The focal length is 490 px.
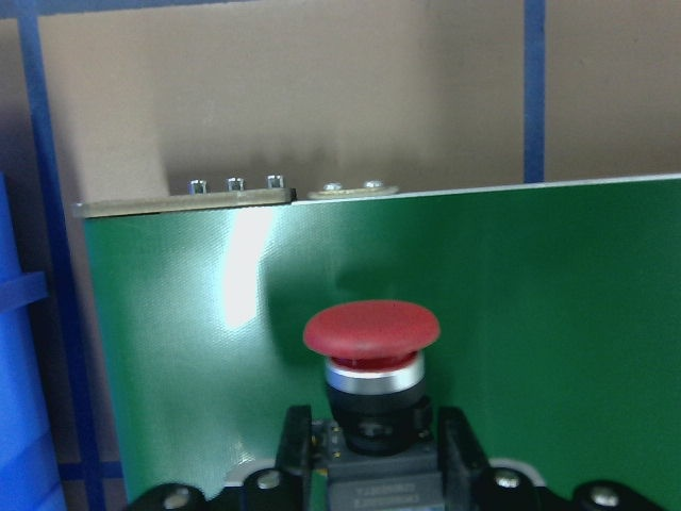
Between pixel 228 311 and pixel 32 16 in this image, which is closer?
pixel 228 311

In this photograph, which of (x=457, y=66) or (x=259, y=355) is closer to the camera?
(x=259, y=355)

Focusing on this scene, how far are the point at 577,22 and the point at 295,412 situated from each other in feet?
0.70

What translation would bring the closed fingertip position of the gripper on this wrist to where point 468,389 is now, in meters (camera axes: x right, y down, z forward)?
(0.034, -0.008, 0.023)

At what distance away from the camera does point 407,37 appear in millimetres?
228

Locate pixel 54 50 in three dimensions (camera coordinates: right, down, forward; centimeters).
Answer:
(-13.6, -9.6, 23.0)

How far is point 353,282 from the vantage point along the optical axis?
0.18 metres

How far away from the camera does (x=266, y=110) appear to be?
0.765 feet

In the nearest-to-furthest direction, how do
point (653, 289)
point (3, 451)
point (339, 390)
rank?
point (339, 390) < point (653, 289) < point (3, 451)

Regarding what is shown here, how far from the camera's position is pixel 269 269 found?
17.7 cm

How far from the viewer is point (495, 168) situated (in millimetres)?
237

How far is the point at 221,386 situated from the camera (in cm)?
18.3

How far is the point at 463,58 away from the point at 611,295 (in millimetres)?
125

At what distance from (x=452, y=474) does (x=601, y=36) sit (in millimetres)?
207

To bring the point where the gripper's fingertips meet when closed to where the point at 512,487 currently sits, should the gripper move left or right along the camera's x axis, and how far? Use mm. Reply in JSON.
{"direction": "right", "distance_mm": 25}

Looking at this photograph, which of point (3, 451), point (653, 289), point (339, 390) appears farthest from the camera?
point (3, 451)

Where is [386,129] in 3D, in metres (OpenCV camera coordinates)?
(0.020, -0.060, 0.234)

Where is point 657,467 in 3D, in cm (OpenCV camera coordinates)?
(11.8, 8.1, 18.6)

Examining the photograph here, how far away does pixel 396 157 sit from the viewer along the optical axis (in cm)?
23.6

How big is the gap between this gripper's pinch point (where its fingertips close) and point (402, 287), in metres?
0.05

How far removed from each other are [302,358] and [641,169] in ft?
0.61

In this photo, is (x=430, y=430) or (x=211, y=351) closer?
(x=430, y=430)

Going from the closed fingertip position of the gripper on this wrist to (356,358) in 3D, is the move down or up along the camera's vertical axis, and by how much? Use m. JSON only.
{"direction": "up", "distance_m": 0.027}

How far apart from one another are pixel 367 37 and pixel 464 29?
4.5cm

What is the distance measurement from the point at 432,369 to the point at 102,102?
194mm

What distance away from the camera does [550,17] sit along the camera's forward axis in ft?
0.74

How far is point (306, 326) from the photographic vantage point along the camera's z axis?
0.535 feet
